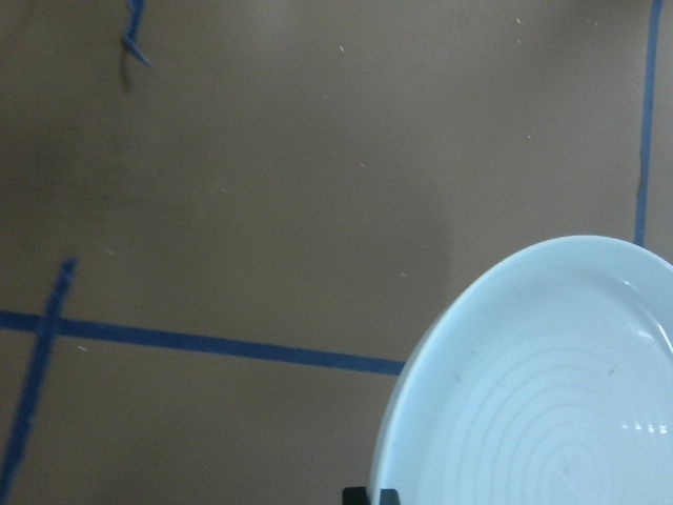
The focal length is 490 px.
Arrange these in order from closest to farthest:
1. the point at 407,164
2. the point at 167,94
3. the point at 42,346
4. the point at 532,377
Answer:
the point at 532,377 → the point at 42,346 → the point at 167,94 → the point at 407,164

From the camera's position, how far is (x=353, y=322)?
1.056ft

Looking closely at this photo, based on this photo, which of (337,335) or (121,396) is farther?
(337,335)

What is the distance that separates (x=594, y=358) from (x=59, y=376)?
0.274 meters

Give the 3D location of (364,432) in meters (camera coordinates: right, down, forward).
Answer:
(0.018, 0.115, 0.318)

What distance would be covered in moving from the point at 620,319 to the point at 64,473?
0.969ft

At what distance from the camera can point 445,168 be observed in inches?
13.74

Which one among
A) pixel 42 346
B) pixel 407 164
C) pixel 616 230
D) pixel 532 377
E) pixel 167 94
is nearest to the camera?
pixel 532 377

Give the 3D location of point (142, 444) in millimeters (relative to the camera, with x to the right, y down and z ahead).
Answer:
(-112, 109, 282)

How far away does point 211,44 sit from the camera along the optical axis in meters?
0.313

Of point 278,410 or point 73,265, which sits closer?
point 73,265

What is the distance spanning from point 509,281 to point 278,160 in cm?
18.2

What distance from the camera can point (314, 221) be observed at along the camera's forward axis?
32.1 cm

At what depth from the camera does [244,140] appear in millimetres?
313

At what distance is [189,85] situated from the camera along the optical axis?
1.006ft

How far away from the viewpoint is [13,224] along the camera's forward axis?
0.274 m

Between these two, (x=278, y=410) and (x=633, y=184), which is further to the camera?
(x=633, y=184)

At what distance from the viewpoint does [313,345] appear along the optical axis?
1.029ft

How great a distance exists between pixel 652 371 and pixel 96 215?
0.298 metres

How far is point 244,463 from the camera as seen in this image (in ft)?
0.973

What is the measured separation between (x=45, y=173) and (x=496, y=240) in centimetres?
29.5

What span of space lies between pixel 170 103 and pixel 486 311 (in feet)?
0.752

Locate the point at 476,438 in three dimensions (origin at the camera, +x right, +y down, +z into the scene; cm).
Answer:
(5.2, 6.8, 18.3)
